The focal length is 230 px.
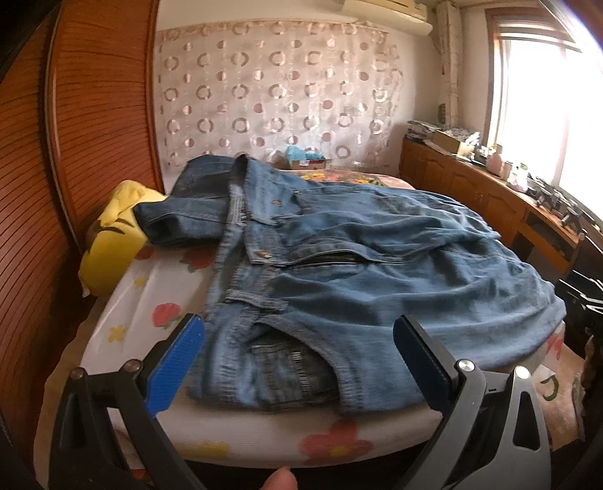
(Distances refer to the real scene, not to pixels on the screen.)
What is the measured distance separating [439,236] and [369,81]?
6.771ft

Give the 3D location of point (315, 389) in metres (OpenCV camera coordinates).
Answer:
(0.012, 0.100, 0.147)

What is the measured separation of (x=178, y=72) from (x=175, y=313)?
2.19 m

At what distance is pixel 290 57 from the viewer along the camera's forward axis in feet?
4.80

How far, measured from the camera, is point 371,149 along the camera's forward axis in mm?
2005

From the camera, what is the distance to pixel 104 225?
1.413 feet

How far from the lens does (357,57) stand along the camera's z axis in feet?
4.87

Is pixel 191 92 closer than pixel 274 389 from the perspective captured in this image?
No

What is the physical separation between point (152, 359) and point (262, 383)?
10.7cm

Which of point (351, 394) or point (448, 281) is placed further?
point (448, 281)

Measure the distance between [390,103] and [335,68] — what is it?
2.026 feet

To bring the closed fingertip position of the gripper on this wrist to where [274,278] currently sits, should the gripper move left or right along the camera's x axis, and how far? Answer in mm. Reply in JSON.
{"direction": "left", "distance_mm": 24}

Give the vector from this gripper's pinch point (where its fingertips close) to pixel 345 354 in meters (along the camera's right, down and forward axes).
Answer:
(0.036, 0.044, 0.031)

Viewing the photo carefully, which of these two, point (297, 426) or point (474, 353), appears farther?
point (474, 353)

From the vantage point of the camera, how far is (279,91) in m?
1.65

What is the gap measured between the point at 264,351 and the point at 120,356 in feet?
0.47

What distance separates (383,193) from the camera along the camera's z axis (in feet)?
1.52

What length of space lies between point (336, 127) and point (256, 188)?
189.0 cm

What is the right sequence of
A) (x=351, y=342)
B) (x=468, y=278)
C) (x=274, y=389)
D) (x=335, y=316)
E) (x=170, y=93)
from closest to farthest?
1. (x=274, y=389)
2. (x=351, y=342)
3. (x=335, y=316)
4. (x=468, y=278)
5. (x=170, y=93)

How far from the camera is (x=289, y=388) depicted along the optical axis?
0.15 meters

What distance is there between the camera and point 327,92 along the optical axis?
5.536ft

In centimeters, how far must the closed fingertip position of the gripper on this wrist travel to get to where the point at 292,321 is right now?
6.1

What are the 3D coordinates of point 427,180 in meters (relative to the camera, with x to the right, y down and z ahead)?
(1.132, -0.622, 1.758)

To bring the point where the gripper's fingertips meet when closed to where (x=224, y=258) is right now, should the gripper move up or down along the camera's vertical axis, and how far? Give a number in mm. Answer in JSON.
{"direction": "up", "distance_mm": 26}

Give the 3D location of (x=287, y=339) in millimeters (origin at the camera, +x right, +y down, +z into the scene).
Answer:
(-9, 73, 183)

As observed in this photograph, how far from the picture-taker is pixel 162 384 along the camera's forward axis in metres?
0.06

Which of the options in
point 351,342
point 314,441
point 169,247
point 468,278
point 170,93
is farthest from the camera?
point 170,93
